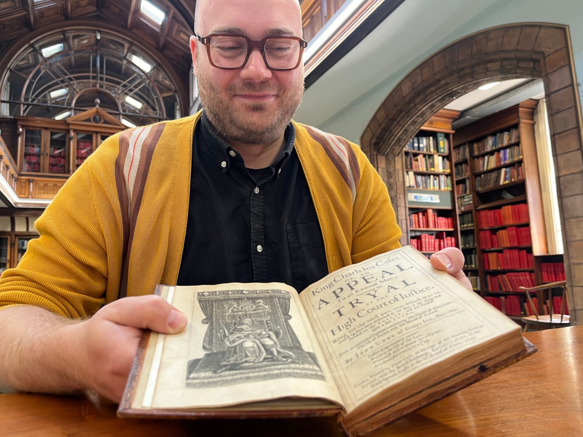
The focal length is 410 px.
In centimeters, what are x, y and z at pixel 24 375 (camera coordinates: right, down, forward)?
(-42, 25, 64)

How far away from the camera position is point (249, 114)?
43.3 inches

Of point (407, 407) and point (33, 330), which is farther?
point (33, 330)

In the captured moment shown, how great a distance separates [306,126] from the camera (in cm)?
145

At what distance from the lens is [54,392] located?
2.07 feet

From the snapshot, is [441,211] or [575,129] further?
[441,211]

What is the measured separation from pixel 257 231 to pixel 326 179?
0.27m

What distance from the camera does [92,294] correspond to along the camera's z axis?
0.96m

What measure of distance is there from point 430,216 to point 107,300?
6.06m

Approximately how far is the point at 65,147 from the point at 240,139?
46.2 feet

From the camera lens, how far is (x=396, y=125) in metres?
5.30

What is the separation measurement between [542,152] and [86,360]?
7.22 meters

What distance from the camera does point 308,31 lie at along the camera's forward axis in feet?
16.5

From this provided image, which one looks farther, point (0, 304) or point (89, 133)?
point (89, 133)

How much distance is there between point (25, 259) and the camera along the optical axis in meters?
0.85

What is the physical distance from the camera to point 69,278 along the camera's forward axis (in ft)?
2.86

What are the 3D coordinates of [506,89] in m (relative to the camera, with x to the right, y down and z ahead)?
(3.26, -1.97, 6.18)

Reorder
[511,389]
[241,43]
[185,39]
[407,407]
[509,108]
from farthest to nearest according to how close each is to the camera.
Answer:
[185,39]
[509,108]
[241,43]
[511,389]
[407,407]

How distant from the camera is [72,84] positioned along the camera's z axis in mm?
12633

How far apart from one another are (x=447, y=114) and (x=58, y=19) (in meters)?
10.6

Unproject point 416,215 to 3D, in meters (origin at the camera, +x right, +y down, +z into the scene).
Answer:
(1.99, -0.04, 6.47)

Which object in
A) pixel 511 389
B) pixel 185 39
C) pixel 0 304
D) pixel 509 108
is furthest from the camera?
pixel 185 39

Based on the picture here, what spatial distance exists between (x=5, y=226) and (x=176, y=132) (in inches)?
531
